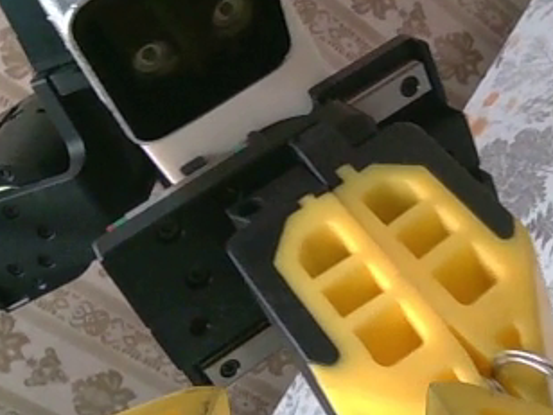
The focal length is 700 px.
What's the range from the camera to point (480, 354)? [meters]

0.126

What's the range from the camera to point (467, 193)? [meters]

0.144

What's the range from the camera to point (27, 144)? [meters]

0.273

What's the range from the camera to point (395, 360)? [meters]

0.133

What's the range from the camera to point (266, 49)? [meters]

0.151

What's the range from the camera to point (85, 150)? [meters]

0.246

